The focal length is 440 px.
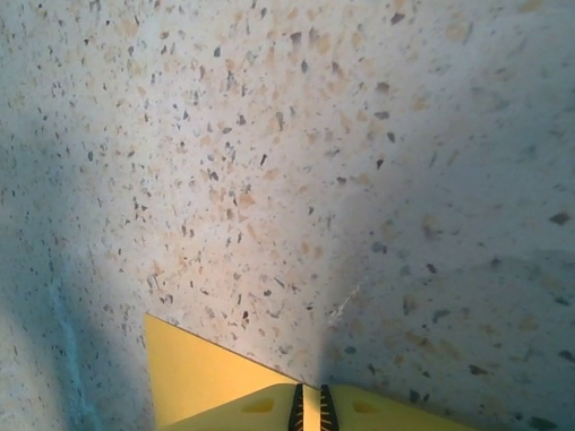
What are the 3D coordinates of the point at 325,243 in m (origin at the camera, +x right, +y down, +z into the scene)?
(0.008, 0.006, 0.087)

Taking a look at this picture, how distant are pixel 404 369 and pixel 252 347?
1.60 inches

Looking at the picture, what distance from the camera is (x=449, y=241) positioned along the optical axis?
7.0cm

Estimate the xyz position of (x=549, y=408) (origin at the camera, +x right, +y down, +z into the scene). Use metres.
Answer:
(0.040, 0.029, 0.063)

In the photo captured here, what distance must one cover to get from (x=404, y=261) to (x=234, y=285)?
46mm

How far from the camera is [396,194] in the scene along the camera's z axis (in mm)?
75

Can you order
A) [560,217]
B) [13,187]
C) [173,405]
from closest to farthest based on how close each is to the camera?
[560,217]
[173,405]
[13,187]

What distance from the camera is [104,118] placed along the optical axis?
0.134 metres

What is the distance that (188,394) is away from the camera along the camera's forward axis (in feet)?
0.424

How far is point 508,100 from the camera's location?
0.202 feet

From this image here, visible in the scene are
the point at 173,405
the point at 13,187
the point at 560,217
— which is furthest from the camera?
the point at 13,187

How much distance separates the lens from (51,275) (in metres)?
0.182

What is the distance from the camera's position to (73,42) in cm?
13.8

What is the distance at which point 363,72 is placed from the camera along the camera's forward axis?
7.6cm

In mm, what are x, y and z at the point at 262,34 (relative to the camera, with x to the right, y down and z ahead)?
(-5, -35, 89)

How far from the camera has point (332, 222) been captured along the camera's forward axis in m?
0.085

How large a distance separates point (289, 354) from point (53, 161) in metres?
0.116

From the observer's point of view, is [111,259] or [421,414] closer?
[421,414]

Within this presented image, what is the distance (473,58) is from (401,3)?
15mm

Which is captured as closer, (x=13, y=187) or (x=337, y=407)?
(x=337, y=407)

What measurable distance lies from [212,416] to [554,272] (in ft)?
0.190

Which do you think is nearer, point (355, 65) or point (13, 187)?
point (355, 65)
